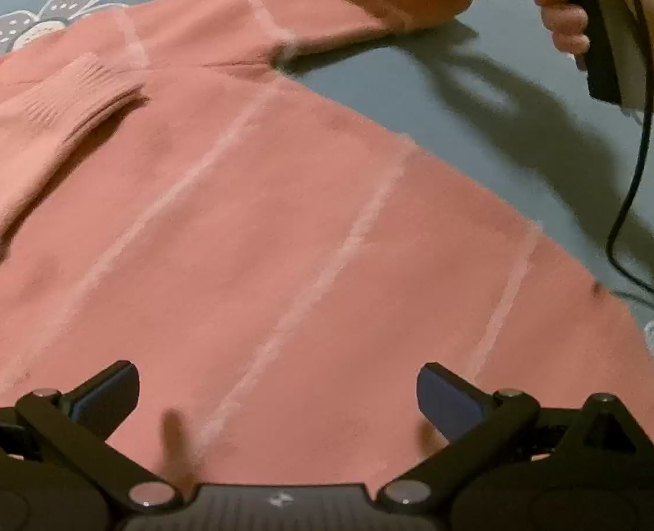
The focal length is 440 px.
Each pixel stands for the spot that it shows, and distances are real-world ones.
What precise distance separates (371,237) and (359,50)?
0.167m

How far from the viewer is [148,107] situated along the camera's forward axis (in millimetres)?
233

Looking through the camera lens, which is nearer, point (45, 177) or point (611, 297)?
point (45, 177)

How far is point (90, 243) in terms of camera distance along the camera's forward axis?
0.618 ft

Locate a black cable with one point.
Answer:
[637, 174]

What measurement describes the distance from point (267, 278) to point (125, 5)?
28.9cm

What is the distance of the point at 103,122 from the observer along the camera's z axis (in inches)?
8.84

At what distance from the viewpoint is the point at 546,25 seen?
19.7 cm

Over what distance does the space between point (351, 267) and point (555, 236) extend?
0.140 m

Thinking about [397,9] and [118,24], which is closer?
[118,24]

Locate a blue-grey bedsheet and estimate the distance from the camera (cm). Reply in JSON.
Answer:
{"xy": [518, 115], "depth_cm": 29.8}

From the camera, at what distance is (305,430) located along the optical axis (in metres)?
0.168

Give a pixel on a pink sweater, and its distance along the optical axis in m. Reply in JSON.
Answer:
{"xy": [226, 231], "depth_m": 0.204}

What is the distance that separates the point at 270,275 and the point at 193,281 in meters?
0.035

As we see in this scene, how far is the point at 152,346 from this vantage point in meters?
0.173

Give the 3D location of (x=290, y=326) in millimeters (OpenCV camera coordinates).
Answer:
(-16, 26, 188)

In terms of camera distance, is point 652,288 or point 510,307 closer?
point 510,307

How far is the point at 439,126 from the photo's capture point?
0.271 m

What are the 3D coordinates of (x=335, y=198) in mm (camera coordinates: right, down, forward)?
(5, -34, 223)

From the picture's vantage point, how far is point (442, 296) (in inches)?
8.16
